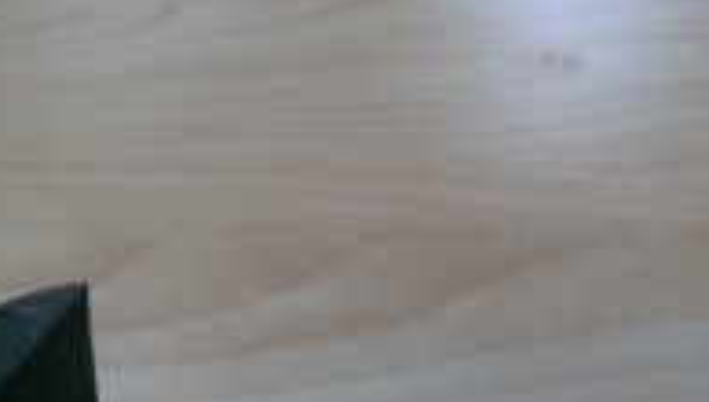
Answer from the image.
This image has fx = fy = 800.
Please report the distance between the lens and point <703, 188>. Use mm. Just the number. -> 189
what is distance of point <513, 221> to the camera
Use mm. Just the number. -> 191
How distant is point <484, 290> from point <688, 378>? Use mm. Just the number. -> 46
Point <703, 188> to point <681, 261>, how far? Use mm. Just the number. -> 22
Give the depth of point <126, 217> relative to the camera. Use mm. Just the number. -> 210
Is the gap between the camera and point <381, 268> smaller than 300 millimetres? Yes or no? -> Yes
